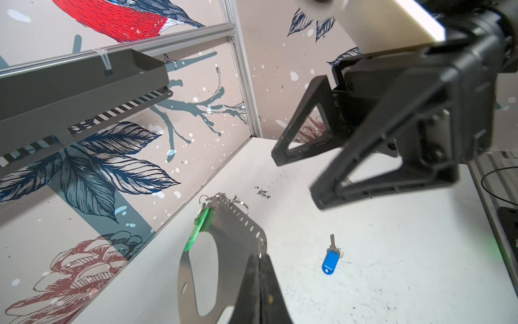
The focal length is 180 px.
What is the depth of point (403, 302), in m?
0.30
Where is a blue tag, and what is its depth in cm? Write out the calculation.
Pixel: (331, 258)
Edges: (325, 273), (334, 252)
Span in pixels = √((334 − 325)² + (273 − 252)²) = 23 px
Actual span ≈ 4.4 cm
Distance = focal length × actual span ÷ span in pixels = 180 × 4.4 ÷ 23 = 34.4 cm
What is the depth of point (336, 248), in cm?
39.1
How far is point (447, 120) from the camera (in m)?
0.09
